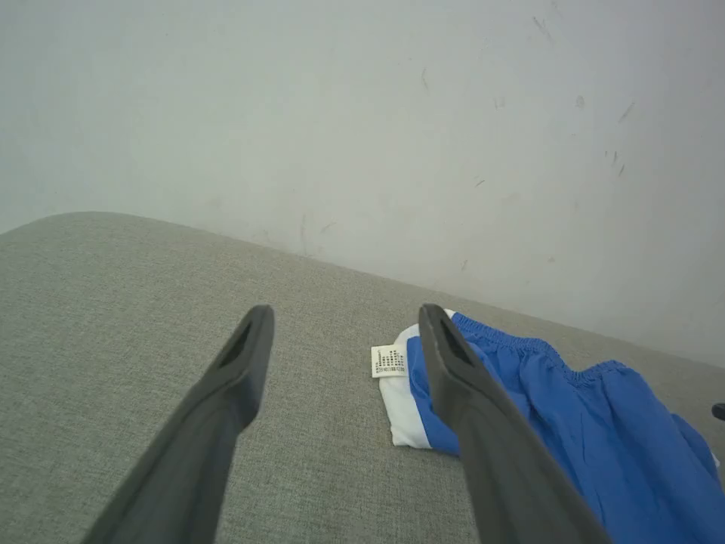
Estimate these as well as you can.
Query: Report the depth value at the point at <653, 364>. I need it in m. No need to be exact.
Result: Depth: 0.42 m.
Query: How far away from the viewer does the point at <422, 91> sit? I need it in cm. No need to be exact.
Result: That's 48 cm.
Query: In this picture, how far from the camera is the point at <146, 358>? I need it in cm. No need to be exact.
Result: I'd estimate 25 cm.
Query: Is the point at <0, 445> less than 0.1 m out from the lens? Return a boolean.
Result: false
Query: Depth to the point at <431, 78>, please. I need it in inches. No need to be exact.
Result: Somewhere near 18 in.
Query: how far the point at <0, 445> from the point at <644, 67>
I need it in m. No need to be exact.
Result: Just about 0.68 m.
